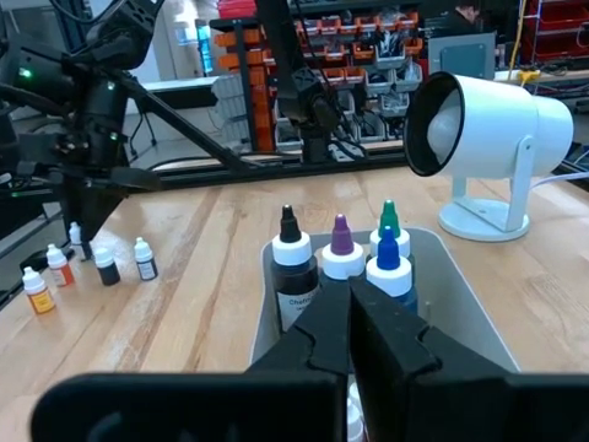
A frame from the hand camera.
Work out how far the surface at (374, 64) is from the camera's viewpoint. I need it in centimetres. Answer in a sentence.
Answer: From the viewpoint of this photo, the surface at (374, 64) is 205.9 centimetres away.
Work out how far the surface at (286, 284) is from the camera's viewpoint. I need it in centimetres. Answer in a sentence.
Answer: From the viewpoint of this photo, the surface at (286, 284) is 28.5 centimetres away.
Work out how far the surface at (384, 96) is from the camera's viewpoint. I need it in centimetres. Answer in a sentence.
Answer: From the viewpoint of this photo, the surface at (384, 96) is 210.5 centimetres away.
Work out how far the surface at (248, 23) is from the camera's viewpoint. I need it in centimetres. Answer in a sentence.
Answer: From the viewpoint of this photo, the surface at (248, 23) is 230.9 centimetres away.
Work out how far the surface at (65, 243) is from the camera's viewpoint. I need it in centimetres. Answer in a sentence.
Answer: From the viewpoint of this photo, the surface at (65, 243) is 56.0 centimetres away.
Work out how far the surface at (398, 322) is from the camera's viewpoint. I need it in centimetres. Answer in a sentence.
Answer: From the viewpoint of this photo, the surface at (398, 322) is 7.6 centimetres away.
